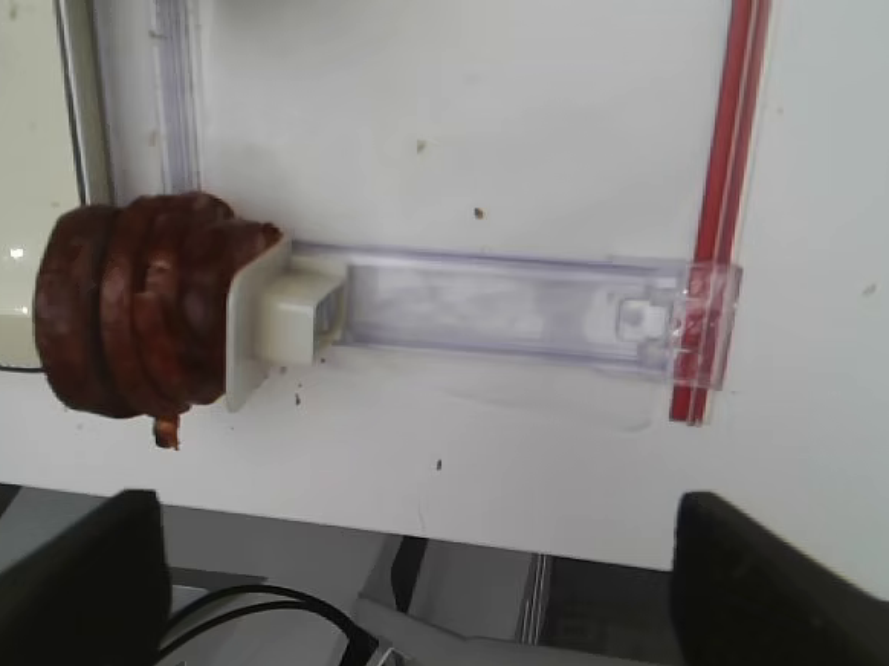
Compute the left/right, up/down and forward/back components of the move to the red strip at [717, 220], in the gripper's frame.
Right by 8.7 centimeters, then up by 2.7 centimeters, then forward by 11.6 centimeters.
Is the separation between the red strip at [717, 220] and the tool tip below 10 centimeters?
Nope.
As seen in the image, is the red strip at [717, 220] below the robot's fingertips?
Nope.
